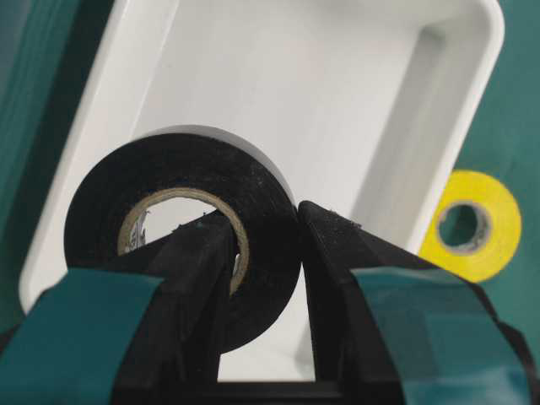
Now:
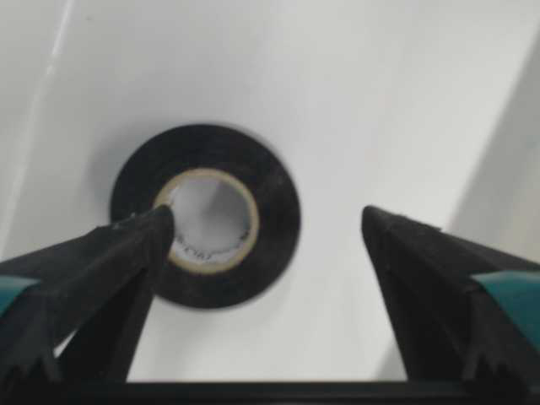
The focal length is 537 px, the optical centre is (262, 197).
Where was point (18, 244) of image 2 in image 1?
hidden
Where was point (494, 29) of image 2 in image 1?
[383, 71]
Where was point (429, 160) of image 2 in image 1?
[350, 144]
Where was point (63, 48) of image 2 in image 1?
[148, 82]
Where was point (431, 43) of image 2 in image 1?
[349, 79]
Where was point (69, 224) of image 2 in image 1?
hidden
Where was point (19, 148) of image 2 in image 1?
[121, 138]
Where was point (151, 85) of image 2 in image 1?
[195, 103]
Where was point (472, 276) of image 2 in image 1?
on the gripper
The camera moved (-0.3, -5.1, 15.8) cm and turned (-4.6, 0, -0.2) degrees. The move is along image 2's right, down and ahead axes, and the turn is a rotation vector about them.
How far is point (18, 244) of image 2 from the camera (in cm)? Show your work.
Match in image 1: hidden, so can't triangulate
Depth ≈ 21.4 cm
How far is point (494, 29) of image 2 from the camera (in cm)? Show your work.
Match in image 1: (383, 71)
Lens distortion: small
With the camera's turn undone = (383, 71) rotated by (4.6, 0, 0.2) degrees = (386, 25)
Parallax in x = 386 - 494 = -108 px
Pixels from centre = 386 - 262 = 124 px
Depth = (focal length * move right - pixels from centre * move ahead) / parallax = (537 * (-0.3) - 124 * 15.8) / (-108) = (-161.1 - 1959.2) / (-108) = -2120.3 / (-108) = 19.6 cm
